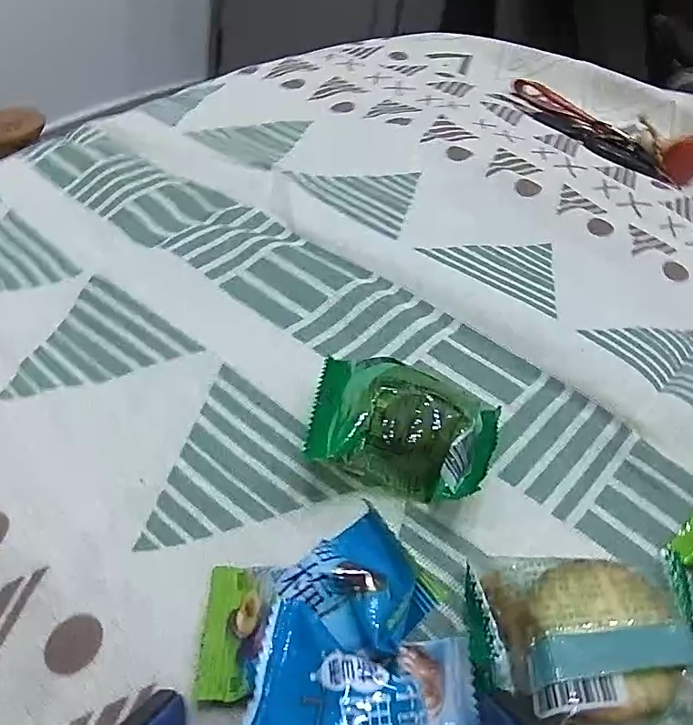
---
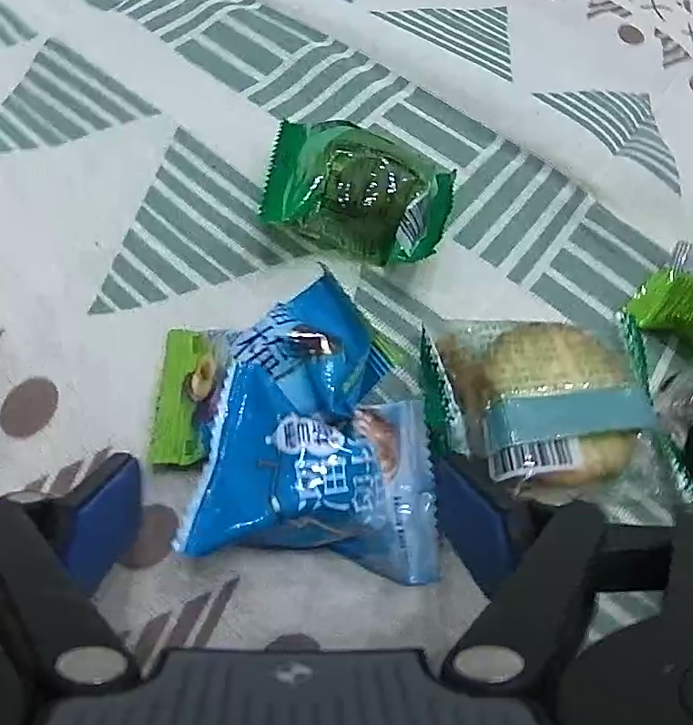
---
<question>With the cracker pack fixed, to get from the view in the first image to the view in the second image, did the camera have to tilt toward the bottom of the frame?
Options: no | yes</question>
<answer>yes</answer>
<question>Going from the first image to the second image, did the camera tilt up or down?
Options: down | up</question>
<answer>down</answer>
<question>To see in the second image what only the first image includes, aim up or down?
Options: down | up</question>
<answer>up</answer>
